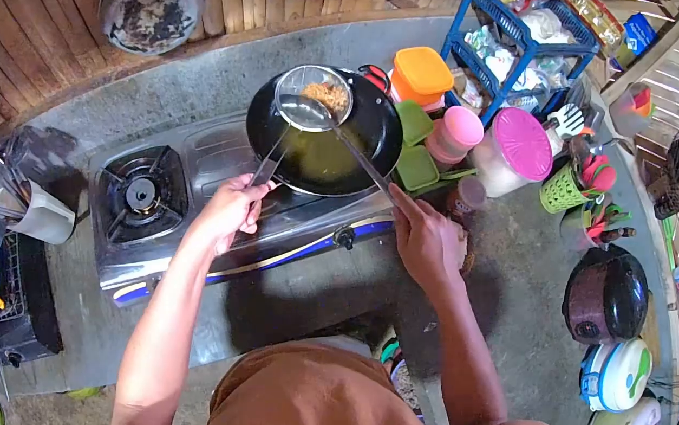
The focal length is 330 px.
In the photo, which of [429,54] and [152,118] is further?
[429,54]

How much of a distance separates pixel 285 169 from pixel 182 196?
9.39 inches

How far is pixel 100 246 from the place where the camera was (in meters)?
0.603

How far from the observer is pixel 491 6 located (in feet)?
2.156

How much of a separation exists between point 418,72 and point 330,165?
0.362m

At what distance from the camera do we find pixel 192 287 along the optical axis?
362 millimetres

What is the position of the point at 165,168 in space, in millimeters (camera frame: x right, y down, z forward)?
(-396, -103, 686)

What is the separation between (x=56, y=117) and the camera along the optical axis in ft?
1.764

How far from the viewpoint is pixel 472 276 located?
2.832ft

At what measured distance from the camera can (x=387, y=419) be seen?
0.309 metres

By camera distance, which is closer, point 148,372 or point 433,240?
point 148,372

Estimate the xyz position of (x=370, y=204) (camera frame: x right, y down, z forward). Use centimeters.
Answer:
(7.1, -1.7, 75.3)

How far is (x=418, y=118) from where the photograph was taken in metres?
0.846

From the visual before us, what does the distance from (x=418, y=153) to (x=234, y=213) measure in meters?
0.579

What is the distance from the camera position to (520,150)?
2.544ft

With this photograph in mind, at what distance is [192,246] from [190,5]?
377 mm

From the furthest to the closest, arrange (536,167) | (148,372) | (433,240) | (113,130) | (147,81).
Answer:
(536,167) → (113,130) → (147,81) → (433,240) → (148,372)

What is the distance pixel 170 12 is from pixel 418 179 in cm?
67.2

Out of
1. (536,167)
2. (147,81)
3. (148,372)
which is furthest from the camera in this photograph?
(536,167)

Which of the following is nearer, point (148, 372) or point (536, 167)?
point (148, 372)

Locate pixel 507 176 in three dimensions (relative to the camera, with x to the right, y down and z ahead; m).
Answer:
(0.458, -0.095, 0.820)

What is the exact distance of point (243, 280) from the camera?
752mm

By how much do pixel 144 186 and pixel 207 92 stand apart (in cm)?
27.8
